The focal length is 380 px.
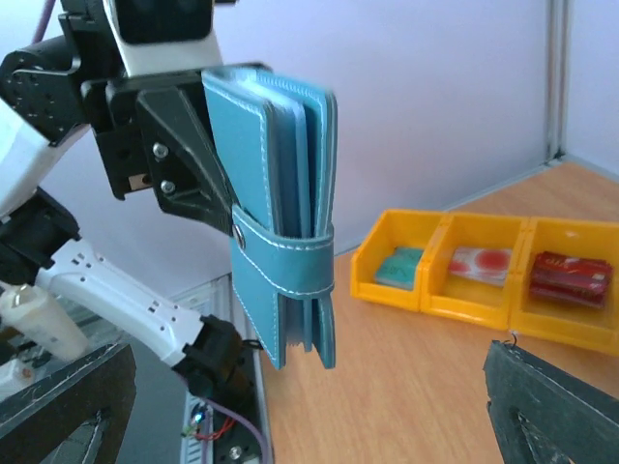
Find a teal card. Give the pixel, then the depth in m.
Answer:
(399, 266), 0.668 m

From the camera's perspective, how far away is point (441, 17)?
0.655m

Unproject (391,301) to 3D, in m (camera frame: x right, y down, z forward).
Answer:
(0.134, 0.114, 0.602)

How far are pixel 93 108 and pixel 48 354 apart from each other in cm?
83.1

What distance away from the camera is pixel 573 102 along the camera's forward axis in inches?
29.43

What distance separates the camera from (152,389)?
0.647 metres

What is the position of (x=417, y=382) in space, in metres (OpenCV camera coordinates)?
(0.148, 0.205, 0.507)

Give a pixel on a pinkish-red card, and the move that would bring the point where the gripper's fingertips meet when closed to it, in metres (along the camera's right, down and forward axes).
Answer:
(481, 261), offset (0.278, 0.018, 0.511)

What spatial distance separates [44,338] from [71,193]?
0.286 m

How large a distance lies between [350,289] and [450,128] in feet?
1.271

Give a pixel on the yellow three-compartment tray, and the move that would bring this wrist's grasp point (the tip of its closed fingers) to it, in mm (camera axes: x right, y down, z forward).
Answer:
(435, 304), offset (189, 78, 463)

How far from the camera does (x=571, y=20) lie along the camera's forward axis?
678mm

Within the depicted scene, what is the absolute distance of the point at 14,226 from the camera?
411 mm

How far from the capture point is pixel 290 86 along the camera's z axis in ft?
0.385

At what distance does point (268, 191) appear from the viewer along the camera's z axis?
11.5cm

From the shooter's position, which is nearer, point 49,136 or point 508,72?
point 49,136

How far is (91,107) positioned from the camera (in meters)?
0.186

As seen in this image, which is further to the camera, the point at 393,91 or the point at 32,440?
the point at 393,91

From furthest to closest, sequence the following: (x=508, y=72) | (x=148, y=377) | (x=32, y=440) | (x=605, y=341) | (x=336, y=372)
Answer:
(x=508, y=72), (x=148, y=377), (x=336, y=372), (x=605, y=341), (x=32, y=440)

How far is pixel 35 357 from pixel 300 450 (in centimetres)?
66.0

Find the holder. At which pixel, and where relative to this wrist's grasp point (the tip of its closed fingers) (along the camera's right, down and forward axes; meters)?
(276,193), offset (-0.010, -0.045, 0.020)
